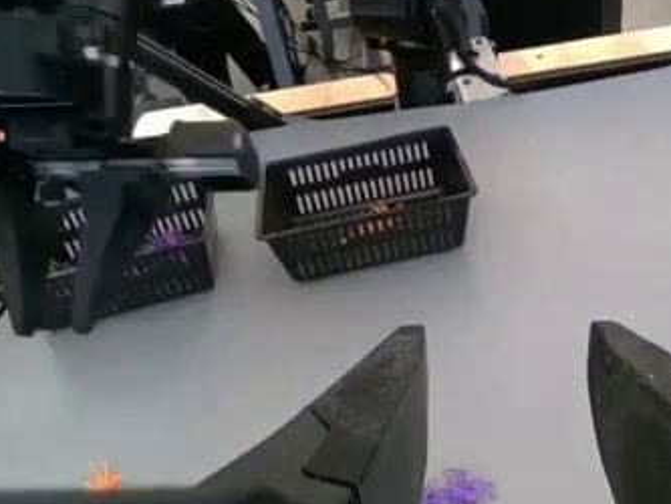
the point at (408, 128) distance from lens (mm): 631
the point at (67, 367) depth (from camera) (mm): 471
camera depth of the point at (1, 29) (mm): 264
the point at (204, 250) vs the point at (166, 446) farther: point at (204, 250)
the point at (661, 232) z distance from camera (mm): 435
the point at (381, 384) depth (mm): 81
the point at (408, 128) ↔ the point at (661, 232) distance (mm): 274
